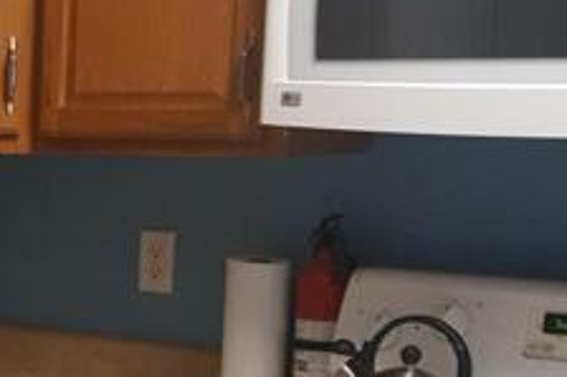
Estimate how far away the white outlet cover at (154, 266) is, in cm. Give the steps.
Edge pixels: (158, 229), (155, 295)
True size ≈ 11.7 cm
Apparent size = √((158 − 155)² + (295 − 229)²) = 66 px
Focal length ≈ 1410 px
Distance = focal length × true size ÷ apparent size = 1410 × 11.7 ÷ 66 = 250.0 cm
